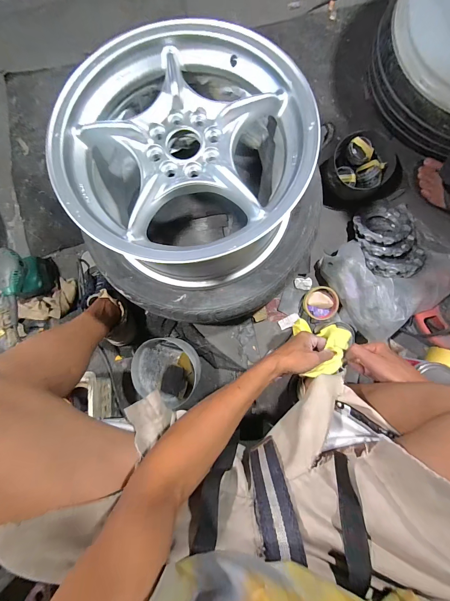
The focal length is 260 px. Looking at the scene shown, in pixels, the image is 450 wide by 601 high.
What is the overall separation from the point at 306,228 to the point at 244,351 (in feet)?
1.121

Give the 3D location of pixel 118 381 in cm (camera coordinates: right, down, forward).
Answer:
(-28.3, 21.5, 69.2)

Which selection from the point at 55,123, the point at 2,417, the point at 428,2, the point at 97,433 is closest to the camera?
the point at 2,417

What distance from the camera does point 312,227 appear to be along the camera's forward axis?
1.807 feet

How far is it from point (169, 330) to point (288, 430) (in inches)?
15.93

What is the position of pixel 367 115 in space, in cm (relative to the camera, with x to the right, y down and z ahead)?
(41.2, -53.2, 75.5)

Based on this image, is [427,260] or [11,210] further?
[11,210]

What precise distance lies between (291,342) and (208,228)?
417 mm

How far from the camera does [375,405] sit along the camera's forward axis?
14.60 inches

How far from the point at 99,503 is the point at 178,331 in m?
0.433

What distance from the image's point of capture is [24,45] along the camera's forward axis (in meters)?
0.838

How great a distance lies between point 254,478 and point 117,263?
1.508ft

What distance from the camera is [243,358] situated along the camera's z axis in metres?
0.678

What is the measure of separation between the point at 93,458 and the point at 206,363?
0.379m

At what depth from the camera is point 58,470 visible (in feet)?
0.926

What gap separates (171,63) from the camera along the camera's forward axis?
427mm

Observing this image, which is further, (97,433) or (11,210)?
(11,210)

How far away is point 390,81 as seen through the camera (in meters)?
0.658

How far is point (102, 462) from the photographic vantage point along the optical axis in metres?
0.318

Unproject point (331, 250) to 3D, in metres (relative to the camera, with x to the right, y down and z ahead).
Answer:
(0.287, -0.134, 0.708)

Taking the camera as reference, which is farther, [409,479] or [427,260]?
[427,260]

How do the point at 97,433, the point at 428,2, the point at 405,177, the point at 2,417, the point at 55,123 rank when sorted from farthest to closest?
the point at 405,177 > the point at 428,2 > the point at 55,123 > the point at 97,433 > the point at 2,417

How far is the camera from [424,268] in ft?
2.034
